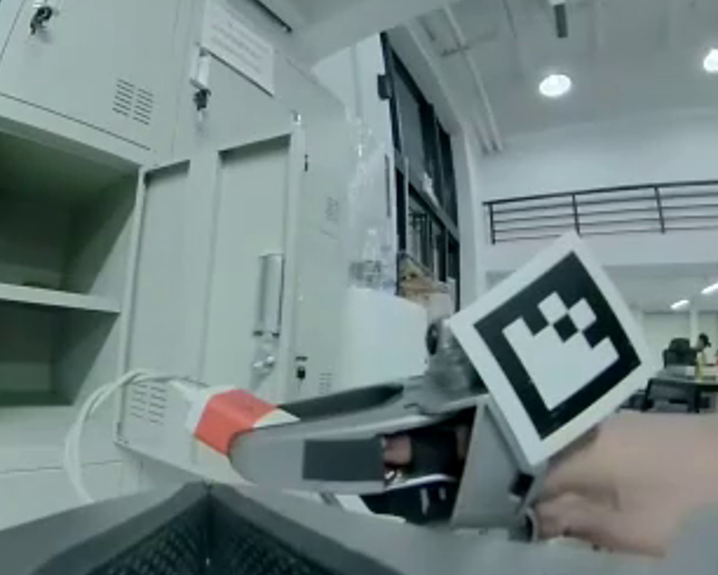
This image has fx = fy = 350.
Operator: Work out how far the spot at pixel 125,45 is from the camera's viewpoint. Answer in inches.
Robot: 16.8 inches
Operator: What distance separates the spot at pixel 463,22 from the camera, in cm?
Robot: 432.8 centimeters
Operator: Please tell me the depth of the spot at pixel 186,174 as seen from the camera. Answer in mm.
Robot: 438 millimeters
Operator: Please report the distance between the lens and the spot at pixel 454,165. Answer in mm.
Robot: 6459 millimeters
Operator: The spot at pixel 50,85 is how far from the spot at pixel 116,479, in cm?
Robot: 58.0 centimeters
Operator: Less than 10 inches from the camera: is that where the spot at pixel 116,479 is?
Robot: no
